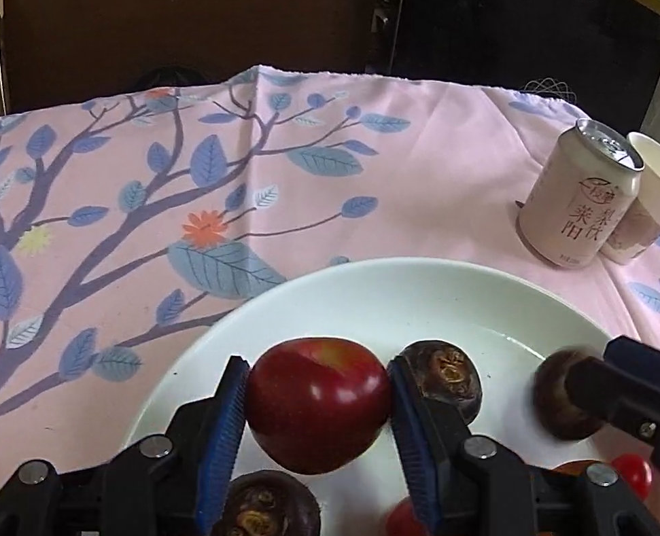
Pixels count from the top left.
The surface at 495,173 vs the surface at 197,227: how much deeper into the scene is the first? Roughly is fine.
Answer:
Approx. 83 millimeters.
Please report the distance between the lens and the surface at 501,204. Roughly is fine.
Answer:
Approx. 291 millimeters.
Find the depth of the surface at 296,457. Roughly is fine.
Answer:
Approx. 104 millimeters.
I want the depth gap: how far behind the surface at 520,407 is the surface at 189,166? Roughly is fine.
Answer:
Approx. 78 millimeters.
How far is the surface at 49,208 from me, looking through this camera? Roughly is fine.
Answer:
Approx. 222 millimeters.
